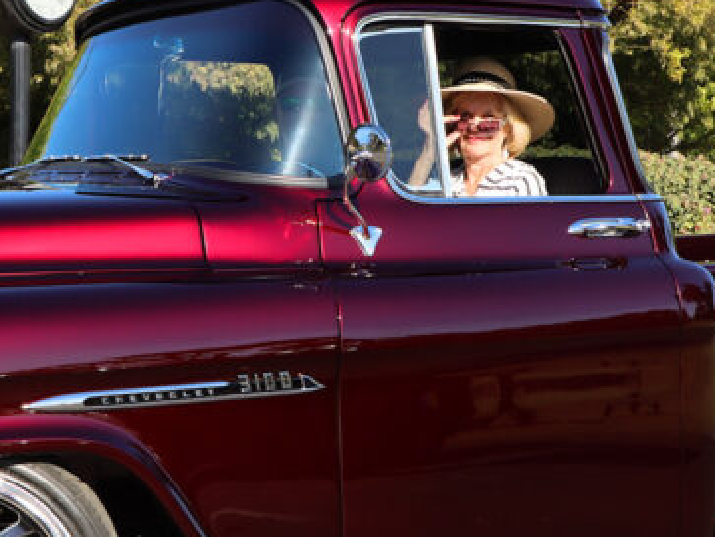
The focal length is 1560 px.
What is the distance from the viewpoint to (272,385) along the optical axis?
3.74m

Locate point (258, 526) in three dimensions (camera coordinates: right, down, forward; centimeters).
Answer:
(-24, 62, 374)

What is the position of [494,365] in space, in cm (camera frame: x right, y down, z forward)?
(35, 25, 404)

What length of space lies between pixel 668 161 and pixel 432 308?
479 inches

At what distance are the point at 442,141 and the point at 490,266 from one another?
0.36 meters

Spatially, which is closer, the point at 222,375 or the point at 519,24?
the point at 222,375

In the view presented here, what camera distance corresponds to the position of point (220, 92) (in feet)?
13.8

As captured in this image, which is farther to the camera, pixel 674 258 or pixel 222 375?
pixel 674 258

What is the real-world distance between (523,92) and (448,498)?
4.22 feet

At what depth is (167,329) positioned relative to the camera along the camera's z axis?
11.9 feet

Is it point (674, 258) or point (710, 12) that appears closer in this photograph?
point (674, 258)

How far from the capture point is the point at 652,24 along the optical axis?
14068mm

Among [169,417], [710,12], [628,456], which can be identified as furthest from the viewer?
[710,12]

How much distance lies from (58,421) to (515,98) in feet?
5.93

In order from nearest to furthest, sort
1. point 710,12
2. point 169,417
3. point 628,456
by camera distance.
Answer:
point 169,417
point 628,456
point 710,12

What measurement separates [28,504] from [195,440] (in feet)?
1.33

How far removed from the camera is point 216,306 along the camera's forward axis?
12.2 feet

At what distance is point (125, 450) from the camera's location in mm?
3554

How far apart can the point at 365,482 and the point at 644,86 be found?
11.8 metres

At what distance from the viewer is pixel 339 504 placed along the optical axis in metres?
3.83

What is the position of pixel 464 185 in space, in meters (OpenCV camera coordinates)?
(0.30, -0.24, 4.46)

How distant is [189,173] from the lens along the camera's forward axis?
4.06 metres

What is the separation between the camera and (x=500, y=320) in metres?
4.07
